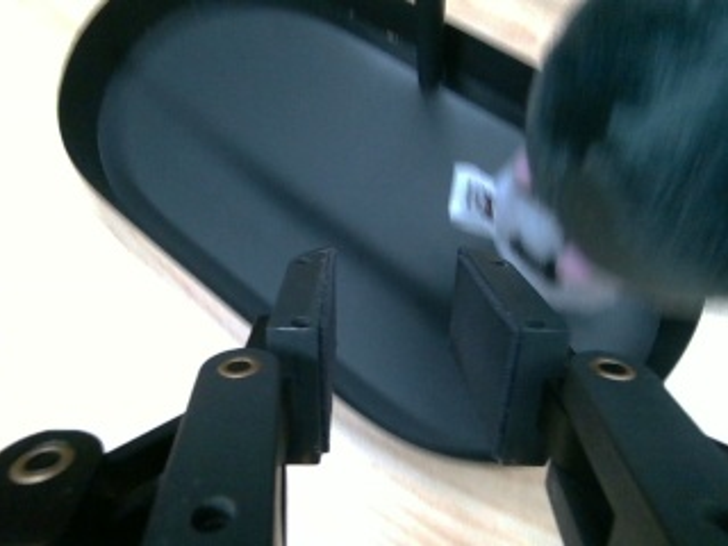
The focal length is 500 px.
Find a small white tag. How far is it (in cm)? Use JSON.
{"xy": [474, 185], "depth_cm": 22.1}
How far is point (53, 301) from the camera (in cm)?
23.6
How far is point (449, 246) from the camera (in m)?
0.215
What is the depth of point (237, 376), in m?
0.068
